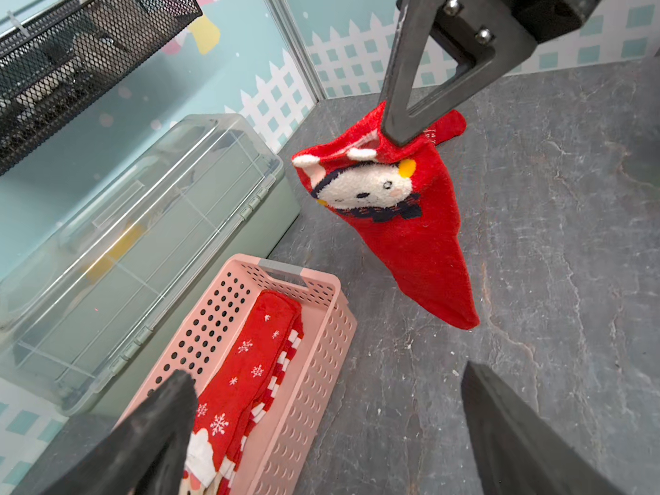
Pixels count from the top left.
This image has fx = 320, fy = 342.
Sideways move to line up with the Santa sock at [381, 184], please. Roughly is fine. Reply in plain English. The arm's lateral step to align the jaws with the Santa sock at [381, 184] is 3 centimeters right.
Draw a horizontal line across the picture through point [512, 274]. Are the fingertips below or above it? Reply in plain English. The fingertips appear below point [512, 274] in the picture.
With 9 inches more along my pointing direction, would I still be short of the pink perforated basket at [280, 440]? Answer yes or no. No.
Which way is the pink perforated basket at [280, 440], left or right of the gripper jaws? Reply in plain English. The pink perforated basket at [280, 440] is positioned to the gripper's left.
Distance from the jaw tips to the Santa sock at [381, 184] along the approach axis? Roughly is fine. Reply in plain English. Along the gripper's pointing direction, the Santa sock at [381, 184] lies ahead of the fingertips by 11 centimeters.
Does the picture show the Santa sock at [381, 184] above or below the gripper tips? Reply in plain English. In the picture, the Santa sock at [381, 184] is above the gripper tips.
